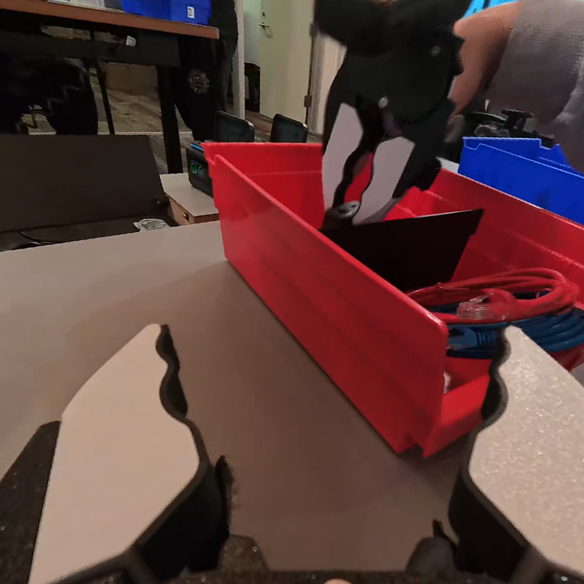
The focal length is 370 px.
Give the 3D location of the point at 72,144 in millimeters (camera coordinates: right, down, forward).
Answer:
(-241, -159, 486)

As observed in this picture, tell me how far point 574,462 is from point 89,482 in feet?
0.305

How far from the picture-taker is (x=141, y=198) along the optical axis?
52.1cm

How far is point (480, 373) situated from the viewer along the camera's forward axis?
0.862ft

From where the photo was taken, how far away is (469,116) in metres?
2.146

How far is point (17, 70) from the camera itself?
1.492 metres

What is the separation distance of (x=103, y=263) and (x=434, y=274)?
0.307m

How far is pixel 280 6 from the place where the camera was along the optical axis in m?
4.613

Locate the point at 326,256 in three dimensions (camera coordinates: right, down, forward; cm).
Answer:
(2.1, -1.7, 20.8)

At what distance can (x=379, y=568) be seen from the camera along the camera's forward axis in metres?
0.153

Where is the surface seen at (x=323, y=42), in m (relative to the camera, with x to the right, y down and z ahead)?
(0.391, -2.553, 4.332)

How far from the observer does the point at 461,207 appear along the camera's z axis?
359 millimetres

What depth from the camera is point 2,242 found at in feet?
1.504

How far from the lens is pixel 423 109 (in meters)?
0.262
